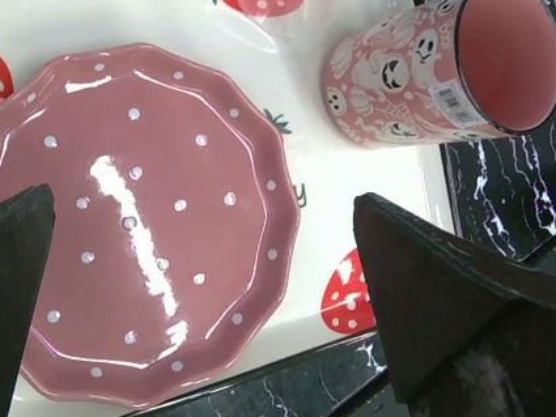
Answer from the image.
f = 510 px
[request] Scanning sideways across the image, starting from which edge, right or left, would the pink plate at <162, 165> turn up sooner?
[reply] left
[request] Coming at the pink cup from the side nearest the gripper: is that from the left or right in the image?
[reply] left
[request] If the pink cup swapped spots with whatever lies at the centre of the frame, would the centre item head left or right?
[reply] right
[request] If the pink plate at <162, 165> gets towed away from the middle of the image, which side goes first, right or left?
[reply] left
